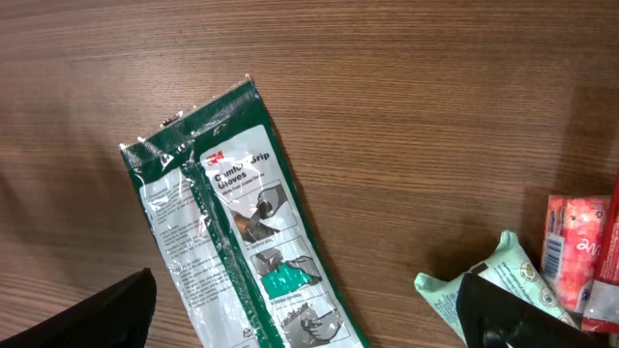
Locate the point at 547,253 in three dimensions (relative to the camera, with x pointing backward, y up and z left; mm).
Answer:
(-213, -55, -166)

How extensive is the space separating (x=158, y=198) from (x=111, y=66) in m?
0.133

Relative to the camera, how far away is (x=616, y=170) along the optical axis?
21.6 centimetres

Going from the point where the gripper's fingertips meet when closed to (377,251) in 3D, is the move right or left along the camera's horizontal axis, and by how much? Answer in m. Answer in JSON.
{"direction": "right", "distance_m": 0.057}

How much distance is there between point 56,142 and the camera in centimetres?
30.6

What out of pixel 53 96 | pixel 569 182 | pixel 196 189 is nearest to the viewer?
pixel 569 182

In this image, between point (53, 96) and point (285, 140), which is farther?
point (53, 96)

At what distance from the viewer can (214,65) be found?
0.272 m

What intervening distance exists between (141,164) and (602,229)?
353 millimetres

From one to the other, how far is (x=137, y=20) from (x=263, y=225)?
0.221 meters

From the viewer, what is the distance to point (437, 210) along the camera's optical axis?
0.239m

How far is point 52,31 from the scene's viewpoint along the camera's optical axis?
0.305 m

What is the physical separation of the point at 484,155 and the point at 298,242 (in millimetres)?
157

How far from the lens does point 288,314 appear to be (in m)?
0.255

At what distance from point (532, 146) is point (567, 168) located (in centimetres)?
2.8

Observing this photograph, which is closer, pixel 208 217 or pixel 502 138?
pixel 502 138

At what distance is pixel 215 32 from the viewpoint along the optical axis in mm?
272

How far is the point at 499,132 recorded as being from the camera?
230 mm

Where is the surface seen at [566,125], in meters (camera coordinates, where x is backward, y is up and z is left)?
(-0.221, 0.034, -0.185)

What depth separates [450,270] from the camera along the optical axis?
0.784ft

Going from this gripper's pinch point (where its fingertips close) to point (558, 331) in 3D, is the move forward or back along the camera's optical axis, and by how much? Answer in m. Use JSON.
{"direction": "back", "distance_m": 0.034}

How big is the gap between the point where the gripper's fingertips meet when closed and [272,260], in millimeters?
169

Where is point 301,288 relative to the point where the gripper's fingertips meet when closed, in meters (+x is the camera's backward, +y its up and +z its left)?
(-0.159, -0.059, 0.004)

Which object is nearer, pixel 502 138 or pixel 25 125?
pixel 502 138

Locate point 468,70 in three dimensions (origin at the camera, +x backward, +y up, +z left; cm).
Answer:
(-23.3, 7.7, -12.1)

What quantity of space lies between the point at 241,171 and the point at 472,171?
18.3 cm

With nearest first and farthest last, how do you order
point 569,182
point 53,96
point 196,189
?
point 569,182 → point 196,189 → point 53,96
